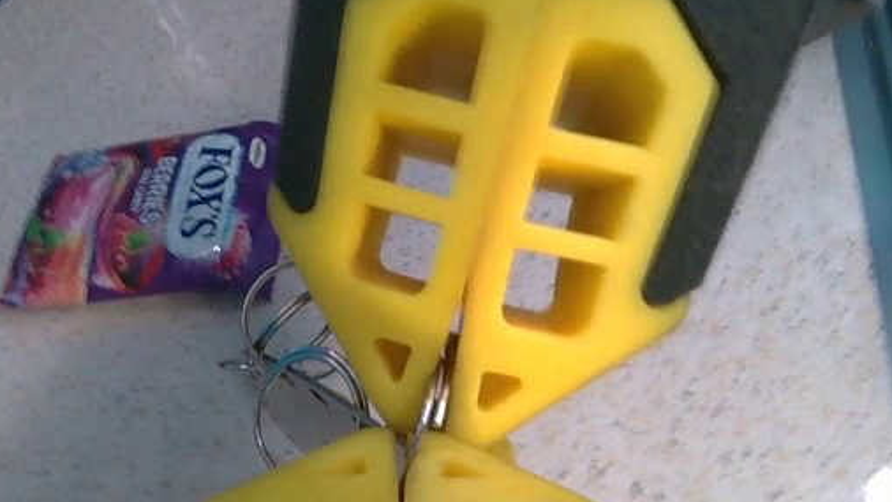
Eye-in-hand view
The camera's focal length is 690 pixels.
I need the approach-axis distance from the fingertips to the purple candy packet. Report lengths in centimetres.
Around 26.5 cm

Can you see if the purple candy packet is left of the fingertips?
Yes

